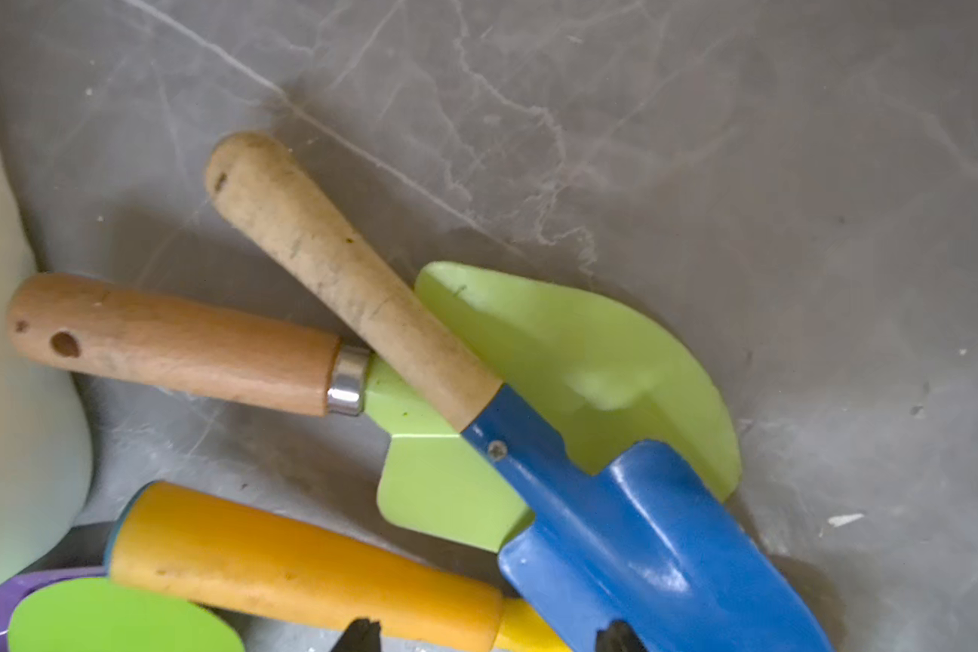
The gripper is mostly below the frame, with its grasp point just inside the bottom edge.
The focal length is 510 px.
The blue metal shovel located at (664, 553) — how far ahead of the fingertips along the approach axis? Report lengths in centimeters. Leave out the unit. 3.0
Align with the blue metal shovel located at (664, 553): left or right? right
